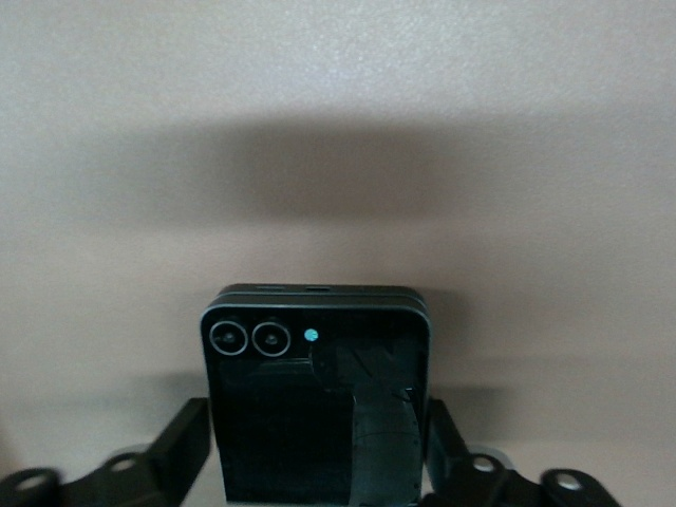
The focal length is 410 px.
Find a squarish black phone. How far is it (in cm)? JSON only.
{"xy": [318, 367], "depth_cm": 12.6}
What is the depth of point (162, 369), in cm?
14.9
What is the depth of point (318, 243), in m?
0.129
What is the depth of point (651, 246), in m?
0.122
